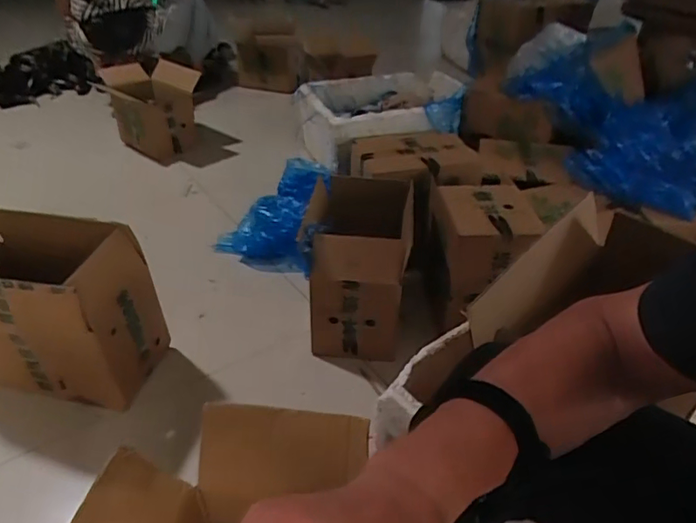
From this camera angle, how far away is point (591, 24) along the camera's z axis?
98.03 inches

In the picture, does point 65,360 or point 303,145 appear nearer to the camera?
point 65,360

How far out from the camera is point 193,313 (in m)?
1.26

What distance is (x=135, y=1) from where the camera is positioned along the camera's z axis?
66.15 inches

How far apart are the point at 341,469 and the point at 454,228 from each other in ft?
2.81

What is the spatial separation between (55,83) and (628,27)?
7.329ft

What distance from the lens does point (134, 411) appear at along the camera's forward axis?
101.9 cm

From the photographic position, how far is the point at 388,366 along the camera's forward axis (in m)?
1.15

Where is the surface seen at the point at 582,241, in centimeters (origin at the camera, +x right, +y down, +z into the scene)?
(35.8, -3.0, 81.4)

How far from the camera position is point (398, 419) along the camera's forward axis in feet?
2.61

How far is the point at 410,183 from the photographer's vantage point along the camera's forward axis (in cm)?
130.0

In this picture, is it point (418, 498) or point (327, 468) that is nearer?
point (418, 498)

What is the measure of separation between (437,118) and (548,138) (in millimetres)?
388

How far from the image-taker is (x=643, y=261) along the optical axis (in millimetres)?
810

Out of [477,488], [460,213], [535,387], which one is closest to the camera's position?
[477,488]

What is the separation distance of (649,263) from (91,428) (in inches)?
40.37

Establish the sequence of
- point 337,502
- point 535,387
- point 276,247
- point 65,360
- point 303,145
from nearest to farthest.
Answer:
point 337,502 < point 535,387 < point 65,360 < point 276,247 < point 303,145

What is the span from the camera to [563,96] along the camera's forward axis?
74.25 inches

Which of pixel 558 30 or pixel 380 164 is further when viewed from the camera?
pixel 558 30

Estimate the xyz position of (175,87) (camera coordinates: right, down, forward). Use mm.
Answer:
(-594, -601, 1804)

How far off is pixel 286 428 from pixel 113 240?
54.2 cm

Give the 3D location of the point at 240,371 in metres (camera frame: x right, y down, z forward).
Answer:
(-0.229, 0.233, 1.115)

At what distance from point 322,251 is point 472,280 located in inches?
13.04
